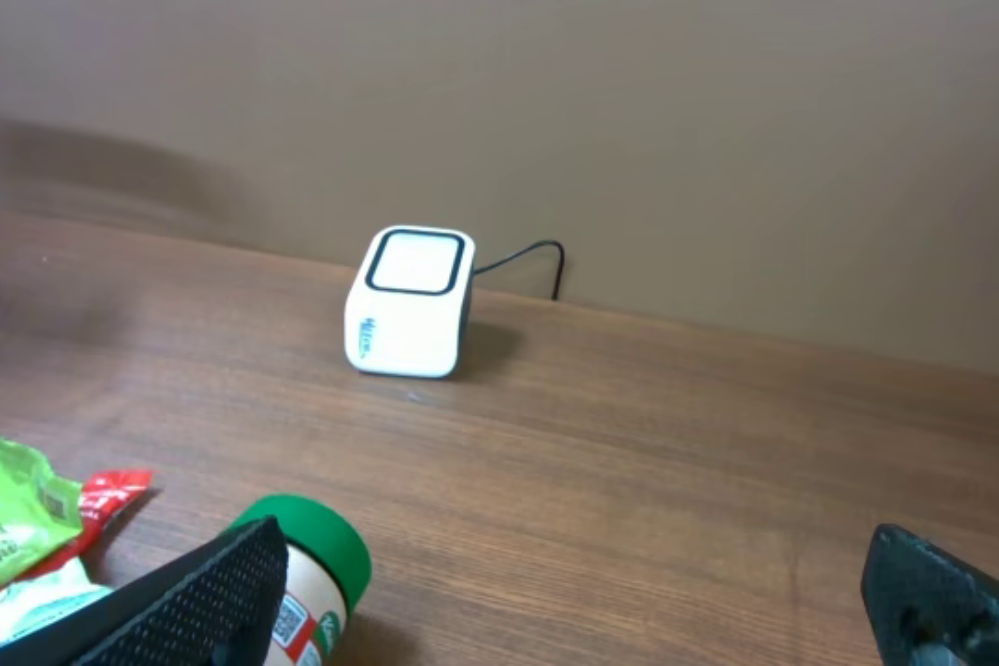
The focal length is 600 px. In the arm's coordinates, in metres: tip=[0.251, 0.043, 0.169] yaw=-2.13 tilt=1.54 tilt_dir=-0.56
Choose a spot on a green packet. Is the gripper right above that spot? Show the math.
Green packet: at (36, 524)
Spot straight below the gripper: below the image
Gap right in the image ≈ -0.244 m
Gap up in the image ≈ 0.142 m
Image right, in the arm's axes = (cos(yaw), sin(yaw)) = (cos(-2.13), sin(-2.13)) = (-0.531, -0.848)
Image up, in the arm's axes = (-sin(yaw), cos(yaw)) = (0.848, -0.531)
Move = gap right × image right + gap up × image up = -0.244 × (-0.531, -0.848) + 0.142 × (0.848, -0.531) = (0.250, 0.132) m
New position = tip + move = (0.251, 0.043) + (0.250, 0.132) = (0.501, 0.175) m
Length of the move = √(0.250² + 0.132²) = 0.283 m
Lined up (within 0.02 m)? 0.283 ≥ 0.02, so no
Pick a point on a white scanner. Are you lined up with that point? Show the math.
White scanner: at (409, 289)
Spot straight below the gripper: below the image
Gap right in the image ≈ -0.122 m
Gap up in the image ≈ 0.371 m
Image right, in the arm's axes = (cos(yaw), sin(yaw)) = (cos(-2.13), sin(-2.13)) = (-0.531, -0.848)
Image up, in the arm's axes = (-sin(yaw), cos(yaw)) = (0.848, -0.531)
Move = gap right × image right + gap up × image up = -0.122 × (-0.531, -0.848) + 0.371 × (0.848, -0.531) = (0.379, -0.094) m
New position = tip + move = (0.251, 0.043) + (0.379, -0.094) = (0.630, -0.051) m
Length of the move = √(0.379² + (-0.094)²) = 0.390 m
Lined up (within 0.02 m)? 0.390 ≥ 0.02, so no
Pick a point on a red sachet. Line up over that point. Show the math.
Red sachet: at (113, 487)
Spot straight below the gripper: below the image
Gap right in the image ≈ -0.244 m
Gap up in the image ≈ 0.190 m
Image right, in the arm's axes = (cos(yaw), sin(yaw)) = (cos(-2.13), sin(-2.13)) = (-0.531, -0.848)
Image up, in the arm's axes = (-sin(yaw), cos(yaw)) = (0.848, -0.531)
Move = gap right × image right + gap up × image up = -0.244 × (-0.531, -0.848) + 0.190 × (0.848, -0.531) = (0.291, 0.106) m
New position = tip + move = (0.251, 0.043) + (0.291, 0.106) = (0.542, 0.149) m
Length of the move = √(0.291² + 0.106²) = 0.310 m
Lined up already (within 0.02 m)? 0.310 ≥ 0.02, so no
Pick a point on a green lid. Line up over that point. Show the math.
Green lid: at (315, 528)
Spot straight below the gripper: below the image
Gap right in the image ≈ -0.096 m
Gap up in the image ≈ 0.116 m
Image right, in the arm's axes = (cos(yaw), sin(yaw)) = (cos(-2.13), sin(-2.13)) = (-0.531, -0.848)
Image up, in the arm's axes = (-sin(yaw), cos(yaw)) = (0.848, -0.531)
Move = gap right × image right + gap up × image up = -0.096 × (-0.531, -0.848) + 0.116 × (0.848, -0.531) = (0.149, 0.020) m
New position = tip + move = (0.251, 0.043) + (0.149, 0.020) = (0.400, 0.063) m
Length of the move = √(0.149² + 0.020²) = 0.150 m
Lined up already (within 0.02 m)? 0.150 ≥ 0.02, so no
